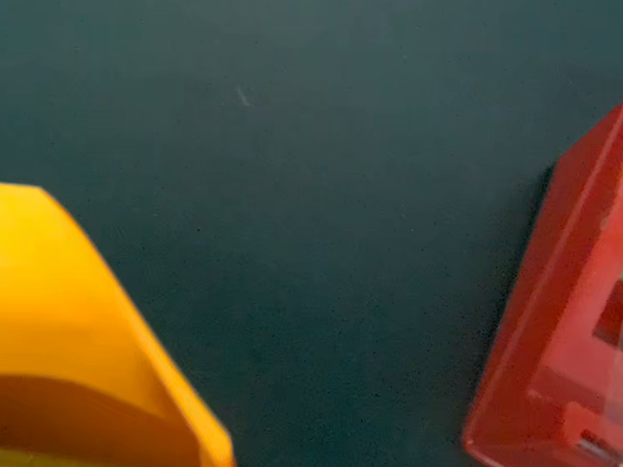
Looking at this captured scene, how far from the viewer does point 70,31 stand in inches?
12.53

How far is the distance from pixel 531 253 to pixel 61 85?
0.851 feet

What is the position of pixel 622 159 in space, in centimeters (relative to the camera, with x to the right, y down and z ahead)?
(11.5, -2.9, 25.7)

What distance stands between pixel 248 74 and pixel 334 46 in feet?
0.177

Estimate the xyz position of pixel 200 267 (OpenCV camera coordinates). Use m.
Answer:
(-0.057, 0.016, 0.281)

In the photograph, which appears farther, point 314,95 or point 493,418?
point 314,95

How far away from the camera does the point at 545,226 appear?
0.291 metres

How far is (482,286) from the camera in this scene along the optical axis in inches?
11.84

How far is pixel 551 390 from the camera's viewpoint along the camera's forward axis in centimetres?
24.1

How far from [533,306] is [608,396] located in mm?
51

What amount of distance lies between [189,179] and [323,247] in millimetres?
78

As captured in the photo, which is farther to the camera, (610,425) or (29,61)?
(29,61)

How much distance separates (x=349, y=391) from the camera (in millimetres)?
273

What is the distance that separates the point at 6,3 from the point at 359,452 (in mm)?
319

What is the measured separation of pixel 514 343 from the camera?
0.873 feet

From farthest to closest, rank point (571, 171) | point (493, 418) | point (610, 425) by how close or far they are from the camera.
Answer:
point (571, 171) > point (493, 418) > point (610, 425)

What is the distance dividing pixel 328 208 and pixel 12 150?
0.585 ft

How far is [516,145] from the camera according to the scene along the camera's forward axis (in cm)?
33.1

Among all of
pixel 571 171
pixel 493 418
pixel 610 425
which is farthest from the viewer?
pixel 571 171

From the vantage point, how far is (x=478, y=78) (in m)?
0.344

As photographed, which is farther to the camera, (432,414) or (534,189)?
(534,189)

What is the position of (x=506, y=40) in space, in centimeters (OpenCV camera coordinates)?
(10.6, -10.7, 35.7)

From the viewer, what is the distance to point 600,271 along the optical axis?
0.245m
